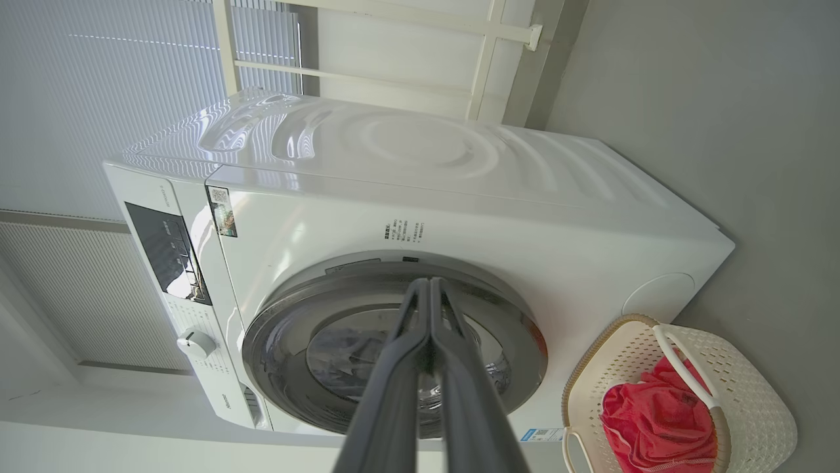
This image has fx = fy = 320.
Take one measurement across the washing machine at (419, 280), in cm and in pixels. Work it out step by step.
Physical size ~ 83.7 cm
Edges: (137, 244), (678, 313)
Apparent size = sqrt((678 - 137)**2 + (313 - 244)**2) = 545 px
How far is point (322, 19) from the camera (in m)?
1.125
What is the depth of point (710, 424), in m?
0.402
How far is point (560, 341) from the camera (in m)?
0.554
